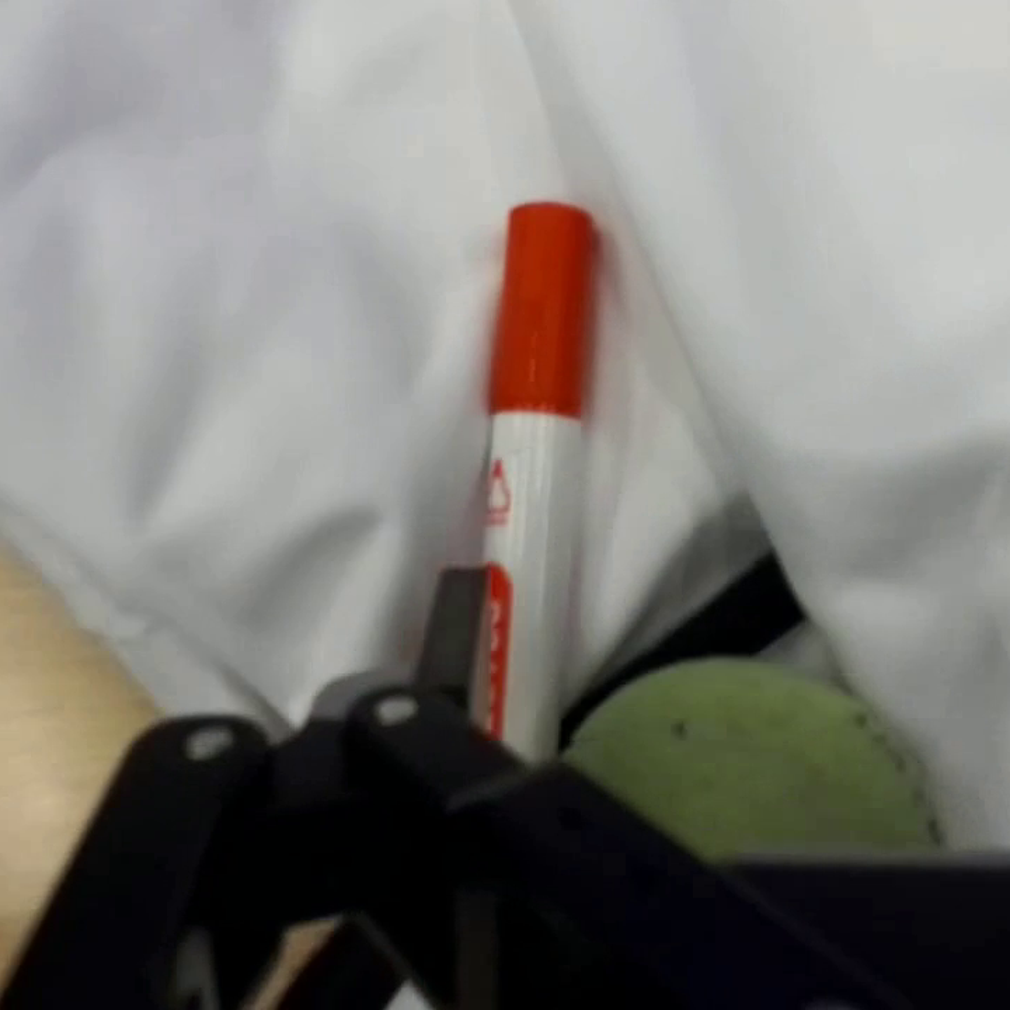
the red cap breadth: 1.6 cm.
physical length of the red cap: 3.7 cm.
